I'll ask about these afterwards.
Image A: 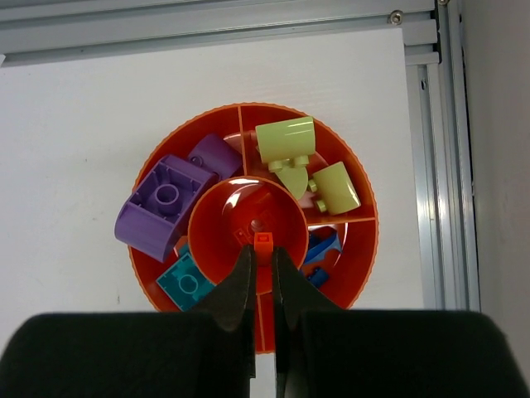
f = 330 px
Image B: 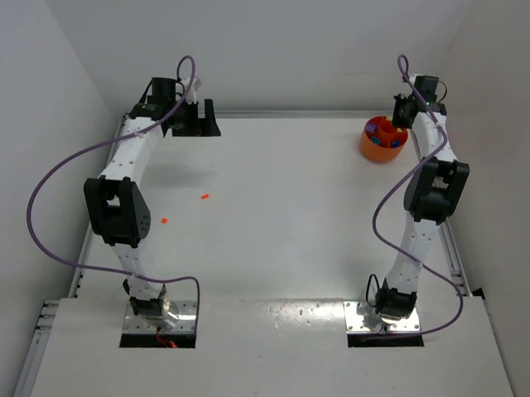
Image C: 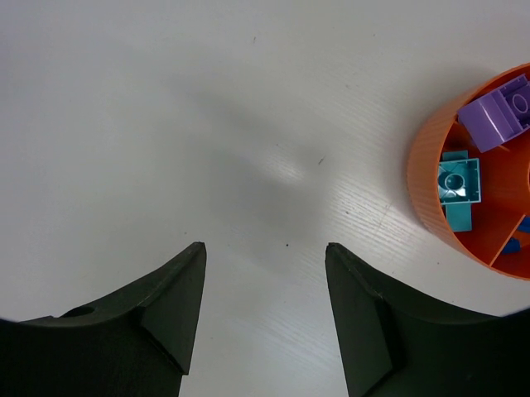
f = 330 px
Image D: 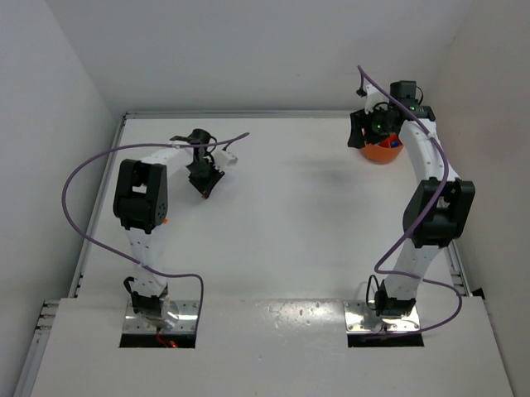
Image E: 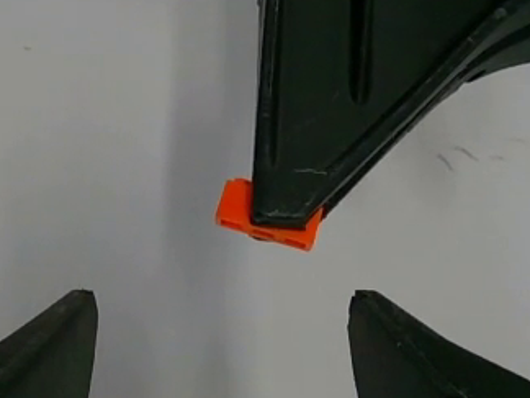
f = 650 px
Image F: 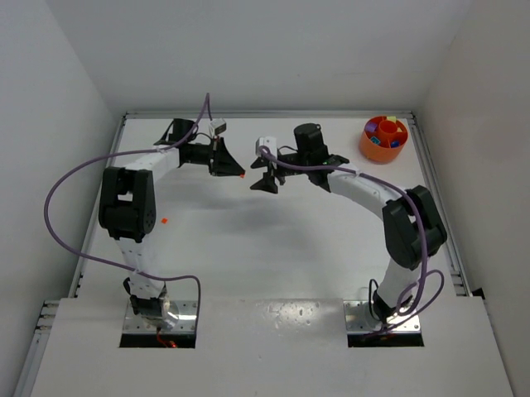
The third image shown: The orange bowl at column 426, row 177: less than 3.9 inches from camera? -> Nope.
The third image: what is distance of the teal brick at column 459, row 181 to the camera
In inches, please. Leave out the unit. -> 9.2
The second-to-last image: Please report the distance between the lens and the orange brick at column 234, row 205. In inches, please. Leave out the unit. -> 5.9
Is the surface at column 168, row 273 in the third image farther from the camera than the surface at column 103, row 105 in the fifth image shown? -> Nope.
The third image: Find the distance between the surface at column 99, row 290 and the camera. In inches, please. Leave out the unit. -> 14.1
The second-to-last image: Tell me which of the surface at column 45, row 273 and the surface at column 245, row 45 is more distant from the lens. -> surface at column 245, row 45
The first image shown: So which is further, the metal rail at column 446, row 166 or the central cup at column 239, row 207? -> metal rail
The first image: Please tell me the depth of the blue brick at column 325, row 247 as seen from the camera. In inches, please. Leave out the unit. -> 8.8
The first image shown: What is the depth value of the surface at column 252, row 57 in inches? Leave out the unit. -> 11.0
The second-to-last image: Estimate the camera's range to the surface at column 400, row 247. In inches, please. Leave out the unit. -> 14.7
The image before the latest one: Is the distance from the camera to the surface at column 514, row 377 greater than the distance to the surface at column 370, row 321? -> Nope.
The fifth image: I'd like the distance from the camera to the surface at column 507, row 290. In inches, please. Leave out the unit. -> 14.8
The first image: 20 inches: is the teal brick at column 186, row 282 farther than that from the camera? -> Nope.
